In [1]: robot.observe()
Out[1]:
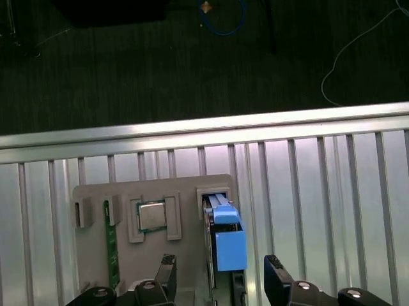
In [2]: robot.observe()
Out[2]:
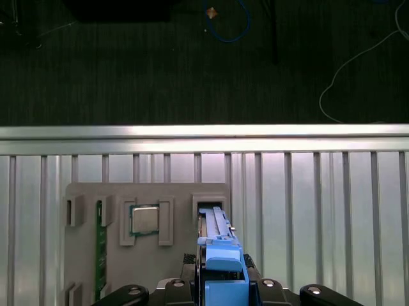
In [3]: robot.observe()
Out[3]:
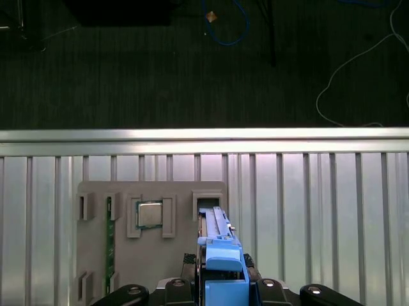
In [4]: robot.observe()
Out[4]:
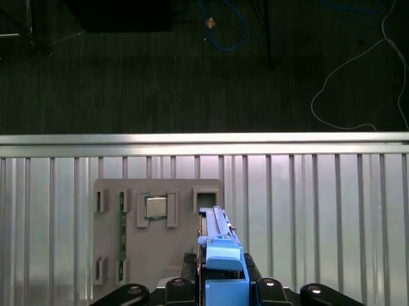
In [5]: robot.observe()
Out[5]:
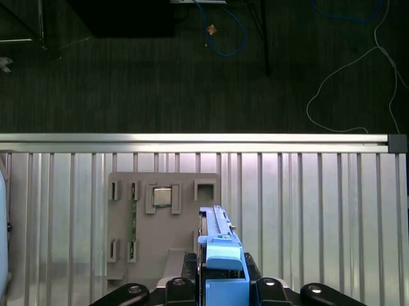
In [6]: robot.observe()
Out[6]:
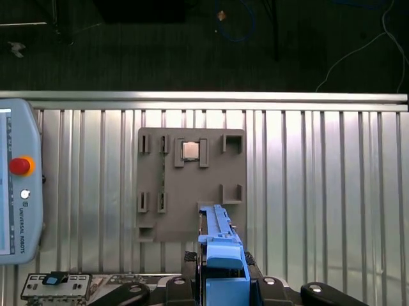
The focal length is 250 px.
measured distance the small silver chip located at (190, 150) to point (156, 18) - 110.8 cm.
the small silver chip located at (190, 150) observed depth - 47.7 cm.
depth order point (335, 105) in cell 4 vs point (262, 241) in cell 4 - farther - Point (335, 105) in cell 4.
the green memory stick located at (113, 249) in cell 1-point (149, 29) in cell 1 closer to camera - The green memory stick located at (113, 249) in cell 1.
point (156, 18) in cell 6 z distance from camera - 130.3 cm.
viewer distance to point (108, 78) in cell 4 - 123.2 cm.
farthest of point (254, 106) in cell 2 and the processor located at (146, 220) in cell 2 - Point (254, 106) in cell 2.
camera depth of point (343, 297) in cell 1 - 9.4 cm.
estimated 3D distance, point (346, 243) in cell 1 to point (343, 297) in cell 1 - 27.7 cm.
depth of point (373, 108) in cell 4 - 127.6 cm.
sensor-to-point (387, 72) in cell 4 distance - 128.9 cm.
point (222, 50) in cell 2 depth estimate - 116.1 cm.
